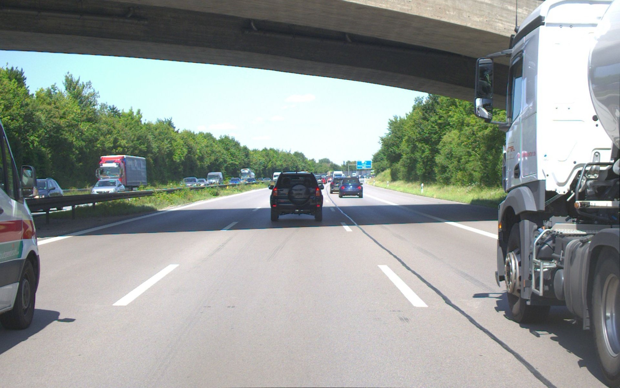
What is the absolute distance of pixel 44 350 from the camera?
9.61 meters

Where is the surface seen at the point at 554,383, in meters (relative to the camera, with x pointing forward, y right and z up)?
(8.23, 1.84, -1.43)

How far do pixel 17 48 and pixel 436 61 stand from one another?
59.1 feet

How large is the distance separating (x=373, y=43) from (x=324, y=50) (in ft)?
8.42

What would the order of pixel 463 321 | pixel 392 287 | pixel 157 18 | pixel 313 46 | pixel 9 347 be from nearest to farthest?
pixel 9 347, pixel 463 321, pixel 392 287, pixel 157 18, pixel 313 46

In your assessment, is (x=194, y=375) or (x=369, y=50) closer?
(x=194, y=375)

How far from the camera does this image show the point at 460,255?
834 inches

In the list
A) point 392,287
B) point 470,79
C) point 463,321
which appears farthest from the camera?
point 470,79

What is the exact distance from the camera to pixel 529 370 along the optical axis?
8.72 m

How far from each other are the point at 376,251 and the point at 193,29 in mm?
18636

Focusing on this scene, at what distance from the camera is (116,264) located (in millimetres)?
18415

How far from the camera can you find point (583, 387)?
8.09 m

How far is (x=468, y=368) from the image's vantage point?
876 centimetres

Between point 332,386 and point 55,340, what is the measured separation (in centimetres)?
324

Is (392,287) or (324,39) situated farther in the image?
(324,39)

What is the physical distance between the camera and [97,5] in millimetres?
35892

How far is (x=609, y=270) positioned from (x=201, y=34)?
3149 centimetres

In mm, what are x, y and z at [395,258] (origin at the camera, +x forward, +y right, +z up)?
(20395, 1612, -1253)

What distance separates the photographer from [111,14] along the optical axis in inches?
1416

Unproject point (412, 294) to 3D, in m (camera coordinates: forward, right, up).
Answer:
(14.32, 1.35, -1.34)

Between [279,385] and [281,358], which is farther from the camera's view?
[281,358]

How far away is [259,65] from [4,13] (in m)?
14.6

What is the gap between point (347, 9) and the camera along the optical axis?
3189cm
